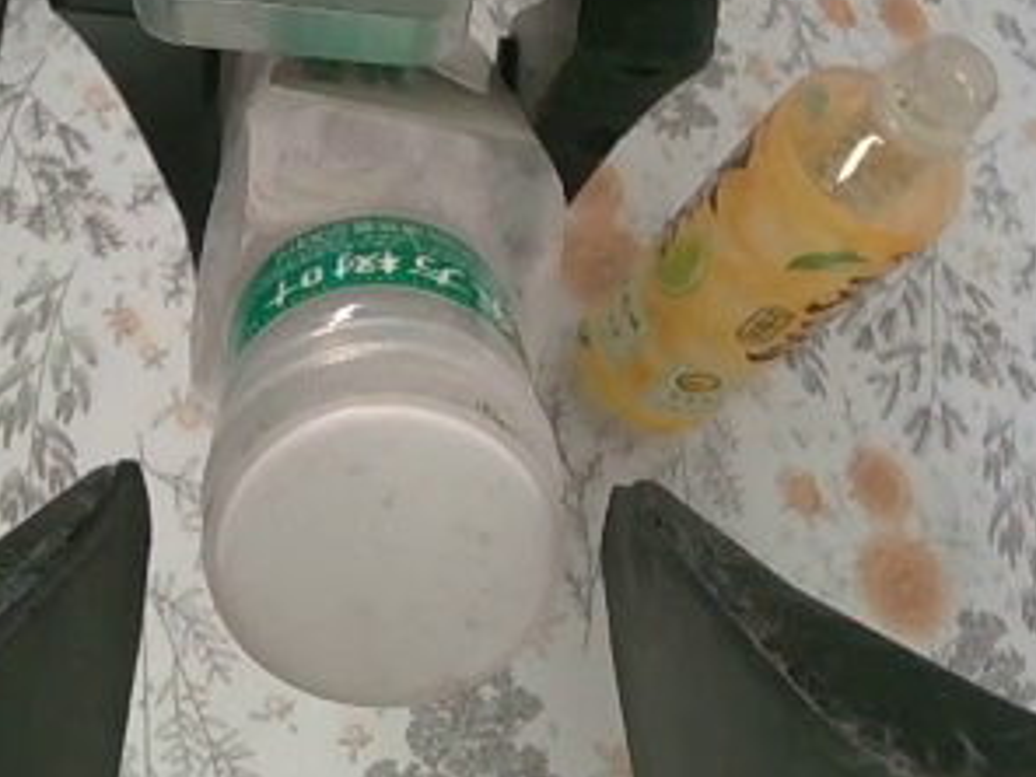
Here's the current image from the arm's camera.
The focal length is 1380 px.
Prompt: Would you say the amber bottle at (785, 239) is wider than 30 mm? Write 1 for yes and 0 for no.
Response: 1

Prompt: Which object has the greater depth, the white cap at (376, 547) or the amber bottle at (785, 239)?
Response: The amber bottle.

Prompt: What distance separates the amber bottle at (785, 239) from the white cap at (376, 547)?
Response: 294 mm.

